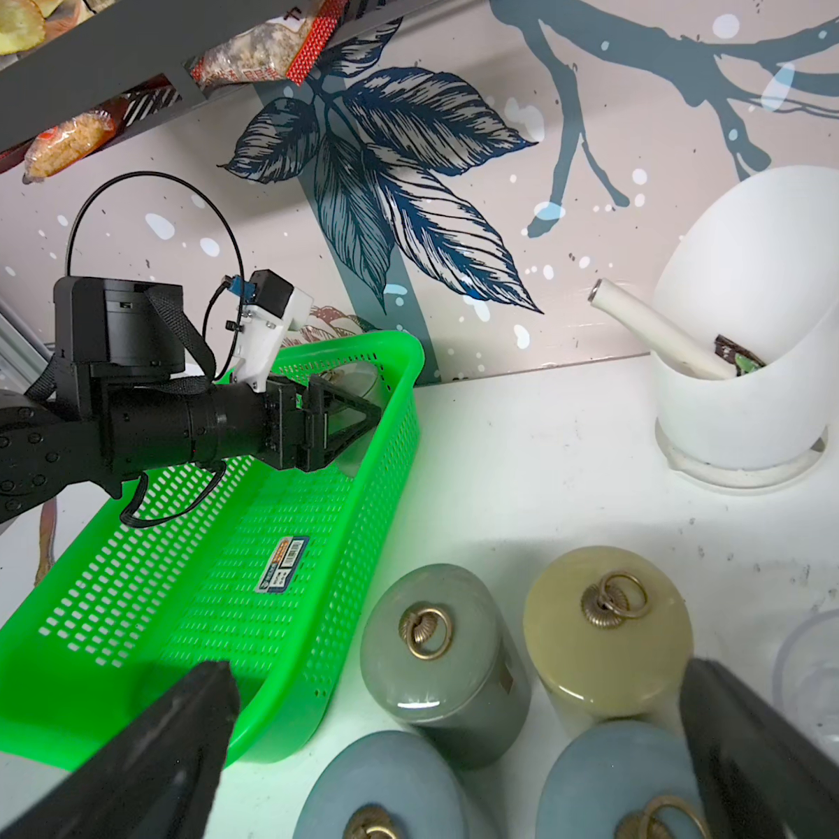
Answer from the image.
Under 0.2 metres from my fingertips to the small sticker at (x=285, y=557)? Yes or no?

no

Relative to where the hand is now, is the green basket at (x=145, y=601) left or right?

left

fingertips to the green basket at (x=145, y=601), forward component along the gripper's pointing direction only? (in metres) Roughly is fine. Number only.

0.24

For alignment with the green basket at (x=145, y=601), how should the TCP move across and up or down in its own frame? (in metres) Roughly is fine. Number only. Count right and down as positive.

-0.28, 0.24

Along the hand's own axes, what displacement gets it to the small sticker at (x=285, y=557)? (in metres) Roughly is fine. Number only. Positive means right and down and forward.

-0.16, 0.22, 0.27

